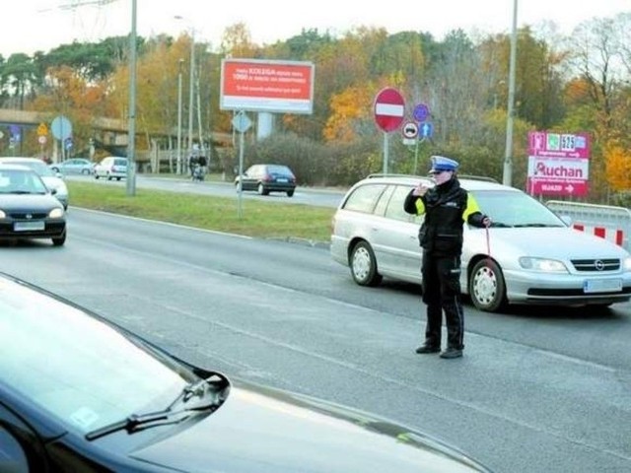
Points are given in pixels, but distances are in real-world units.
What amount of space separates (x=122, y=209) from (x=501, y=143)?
80.1ft

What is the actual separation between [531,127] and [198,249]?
179 feet

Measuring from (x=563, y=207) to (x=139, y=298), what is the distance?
294 inches

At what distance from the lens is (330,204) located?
116 ft

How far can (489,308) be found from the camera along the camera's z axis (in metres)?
11.1

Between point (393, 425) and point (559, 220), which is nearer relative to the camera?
point (393, 425)

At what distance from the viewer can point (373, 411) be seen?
6.59 m

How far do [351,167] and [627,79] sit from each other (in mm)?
20267

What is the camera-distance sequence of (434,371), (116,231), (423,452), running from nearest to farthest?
1. (423,452)
2. (434,371)
3. (116,231)

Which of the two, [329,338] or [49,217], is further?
[49,217]

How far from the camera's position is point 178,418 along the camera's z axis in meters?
3.13

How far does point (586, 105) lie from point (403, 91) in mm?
16156

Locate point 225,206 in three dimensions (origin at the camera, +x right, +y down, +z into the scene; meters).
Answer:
(-2.79, -0.93, 30.33)

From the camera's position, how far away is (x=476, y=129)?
51969 millimetres

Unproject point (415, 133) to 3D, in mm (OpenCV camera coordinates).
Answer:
(2178, -2243, 21328)

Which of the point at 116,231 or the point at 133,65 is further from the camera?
the point at 133,65

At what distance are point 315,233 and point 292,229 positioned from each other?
3.51 ft

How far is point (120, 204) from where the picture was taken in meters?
30.8

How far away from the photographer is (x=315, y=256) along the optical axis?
56.8ft

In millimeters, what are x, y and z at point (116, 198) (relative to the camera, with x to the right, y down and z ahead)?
(-6825, -1304, 33656)

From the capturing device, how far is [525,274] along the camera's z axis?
10.7 m

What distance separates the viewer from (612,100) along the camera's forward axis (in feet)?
207

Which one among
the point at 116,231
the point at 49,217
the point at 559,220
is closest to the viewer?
the point at 559,220
